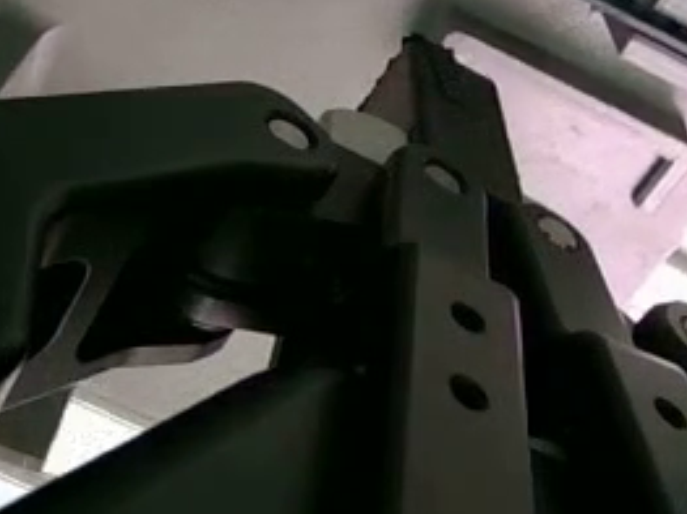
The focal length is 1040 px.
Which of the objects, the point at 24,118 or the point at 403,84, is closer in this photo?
the point at 24,118

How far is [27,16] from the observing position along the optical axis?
206 mm

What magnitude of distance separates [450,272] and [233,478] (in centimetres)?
3.4

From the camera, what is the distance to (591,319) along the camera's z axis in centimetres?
11.5

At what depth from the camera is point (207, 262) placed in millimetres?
114

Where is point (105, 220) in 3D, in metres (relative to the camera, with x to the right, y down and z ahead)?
(-0.023, -0.004, 0.099)

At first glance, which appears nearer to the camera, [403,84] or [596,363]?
[596,363]

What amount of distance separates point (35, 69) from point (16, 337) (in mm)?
146

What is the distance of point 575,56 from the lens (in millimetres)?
204

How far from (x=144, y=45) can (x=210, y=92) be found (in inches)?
3.82

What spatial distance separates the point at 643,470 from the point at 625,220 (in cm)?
14.6

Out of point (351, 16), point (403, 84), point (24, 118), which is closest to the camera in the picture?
point (24, 118)

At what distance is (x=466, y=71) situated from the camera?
159 mm

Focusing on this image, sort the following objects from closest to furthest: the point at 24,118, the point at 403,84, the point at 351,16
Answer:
the point at 24,118, the point at 403,84, the point at 351,16

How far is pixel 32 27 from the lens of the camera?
0.677 feet

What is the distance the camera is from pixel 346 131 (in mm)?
136

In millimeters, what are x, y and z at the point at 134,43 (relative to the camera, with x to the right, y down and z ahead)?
(-42, -44, 208)

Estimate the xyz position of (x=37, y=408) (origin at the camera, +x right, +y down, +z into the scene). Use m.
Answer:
(-0.070, 0.034, 0.242)

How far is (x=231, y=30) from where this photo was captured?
20.6 cm

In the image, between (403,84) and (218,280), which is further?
(403,84)

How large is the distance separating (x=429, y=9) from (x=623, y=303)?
0.088 meters

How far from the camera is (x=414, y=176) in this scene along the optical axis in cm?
11.9

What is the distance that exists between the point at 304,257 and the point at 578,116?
0.335ft
